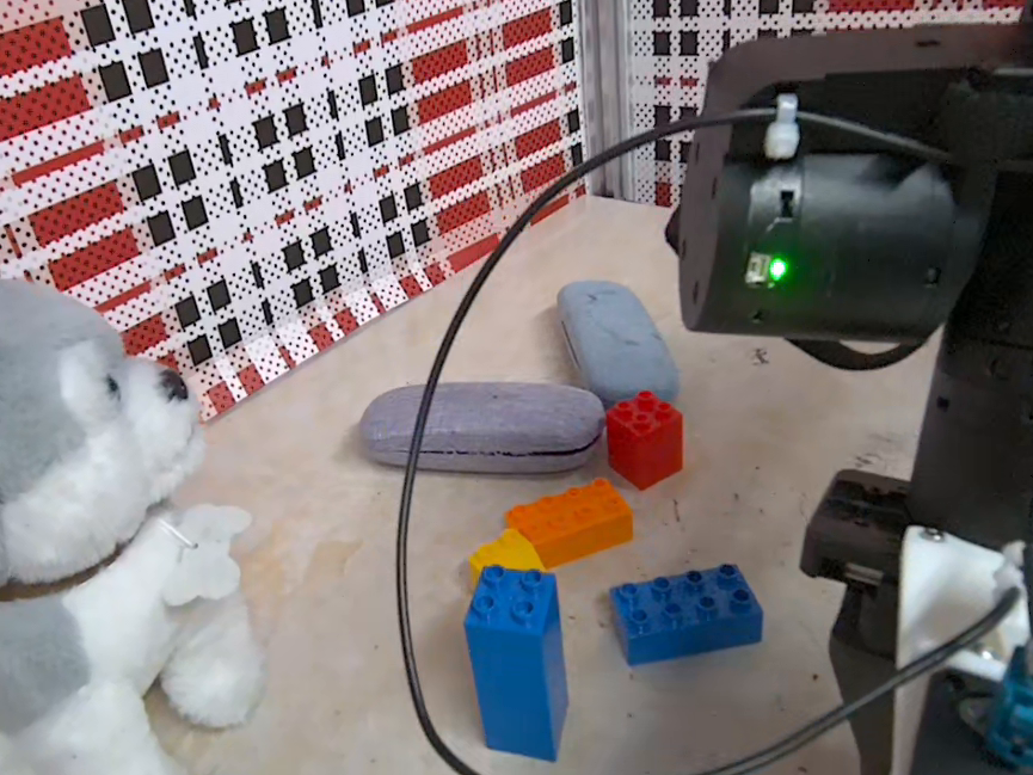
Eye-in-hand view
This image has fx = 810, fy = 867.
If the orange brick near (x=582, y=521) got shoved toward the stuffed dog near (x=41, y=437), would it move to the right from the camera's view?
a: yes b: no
b
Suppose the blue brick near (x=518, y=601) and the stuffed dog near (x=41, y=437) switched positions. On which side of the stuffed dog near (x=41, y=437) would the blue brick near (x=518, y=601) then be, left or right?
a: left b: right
a
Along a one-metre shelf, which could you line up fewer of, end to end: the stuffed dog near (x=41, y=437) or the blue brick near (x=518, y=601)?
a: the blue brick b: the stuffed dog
b
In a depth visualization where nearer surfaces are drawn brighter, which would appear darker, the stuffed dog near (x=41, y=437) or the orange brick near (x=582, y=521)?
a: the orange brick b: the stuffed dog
a
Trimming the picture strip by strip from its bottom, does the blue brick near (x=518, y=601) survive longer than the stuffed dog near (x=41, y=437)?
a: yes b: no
b
